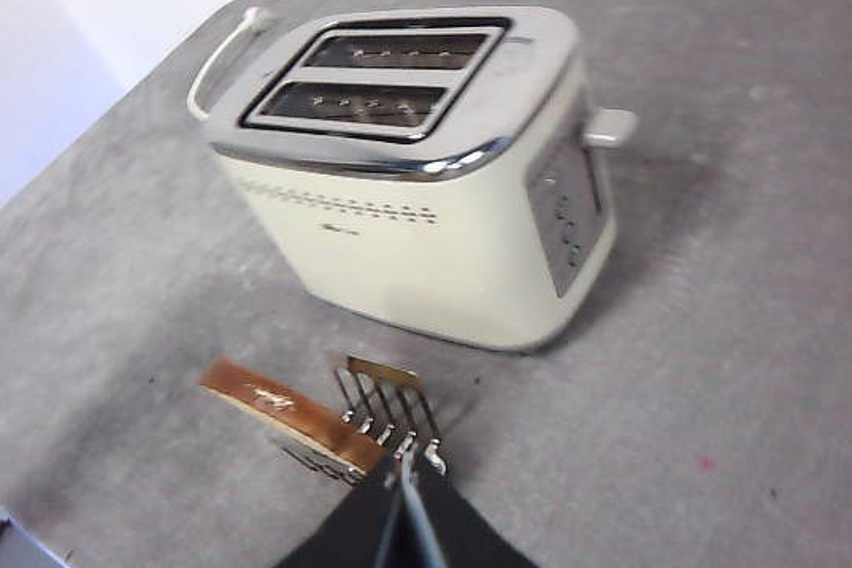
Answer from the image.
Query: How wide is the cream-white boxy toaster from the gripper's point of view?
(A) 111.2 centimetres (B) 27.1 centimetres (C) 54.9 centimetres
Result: B
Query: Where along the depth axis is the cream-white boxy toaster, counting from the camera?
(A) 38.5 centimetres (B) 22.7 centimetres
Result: A
